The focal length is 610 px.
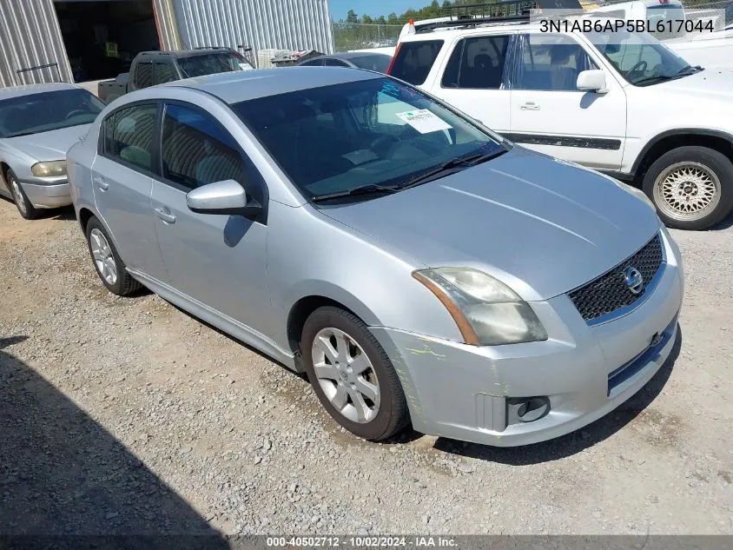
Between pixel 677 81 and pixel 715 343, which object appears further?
pixel 677 81

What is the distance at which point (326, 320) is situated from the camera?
2.89 m

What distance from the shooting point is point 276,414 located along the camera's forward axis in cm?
337

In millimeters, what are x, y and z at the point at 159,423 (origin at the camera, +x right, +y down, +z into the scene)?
(-1172, 840, 3425)

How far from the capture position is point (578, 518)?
250 centimetres

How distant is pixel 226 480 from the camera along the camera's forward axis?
2.94 meters

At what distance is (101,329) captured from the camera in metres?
4.61

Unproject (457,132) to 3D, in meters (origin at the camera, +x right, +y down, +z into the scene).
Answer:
(0.57, -0.90, 3.84)

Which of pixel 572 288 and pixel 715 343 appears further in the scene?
pixel 715 343

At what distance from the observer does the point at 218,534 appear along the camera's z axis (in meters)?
2.64

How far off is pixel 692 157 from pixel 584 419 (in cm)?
356

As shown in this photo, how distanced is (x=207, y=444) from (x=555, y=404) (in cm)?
180

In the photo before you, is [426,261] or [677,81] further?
[677,81]

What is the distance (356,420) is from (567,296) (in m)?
1.21

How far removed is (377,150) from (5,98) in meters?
7.02

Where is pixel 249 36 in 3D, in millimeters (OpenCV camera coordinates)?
(-3613, -7361, 18732)

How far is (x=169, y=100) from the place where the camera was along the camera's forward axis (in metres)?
3.80

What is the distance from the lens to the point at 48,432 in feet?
11.3

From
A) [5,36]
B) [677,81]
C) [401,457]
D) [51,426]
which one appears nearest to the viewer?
[401,457]

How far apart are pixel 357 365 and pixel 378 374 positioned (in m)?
0.15

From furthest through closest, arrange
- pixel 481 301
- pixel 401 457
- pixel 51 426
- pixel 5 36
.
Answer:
pixel 5 36
pixel 51 426
pixel 401 457
pixel 481 301

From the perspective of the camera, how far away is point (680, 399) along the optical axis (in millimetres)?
3132

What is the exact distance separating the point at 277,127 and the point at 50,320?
9.30ft
